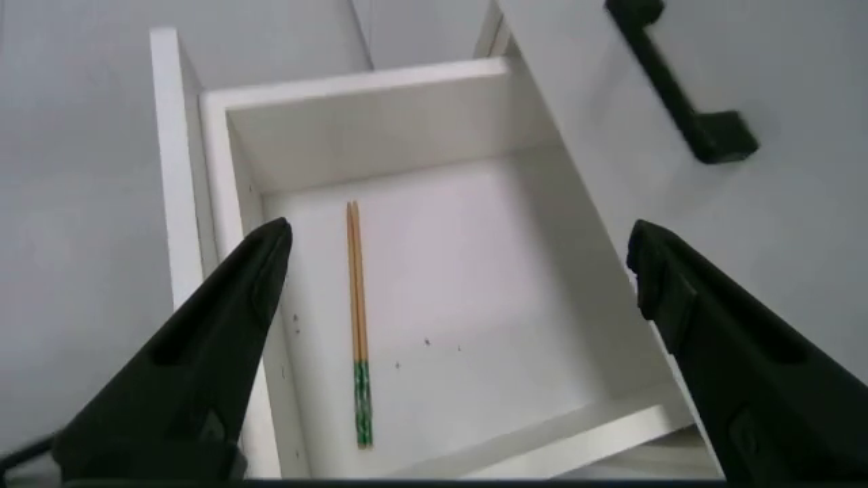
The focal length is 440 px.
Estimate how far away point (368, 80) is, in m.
0.365
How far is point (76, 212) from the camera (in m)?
0.841
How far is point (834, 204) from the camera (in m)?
0.160
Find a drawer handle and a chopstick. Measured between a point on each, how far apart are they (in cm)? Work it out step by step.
Drawer handle: at (722, 141), depth ≈ 18.5 cm
Chopstick: at (354, 231), depth ≈ 45.7 cm
Difference in the image plane ≈ 20.2 cm
Depth difference = 45.7 - 18.5 = 27.2 cm
Straight-line distance = √(difference in the image plane² + depth difference²) = √(20.2² + 27.2²) = 33.9 cm
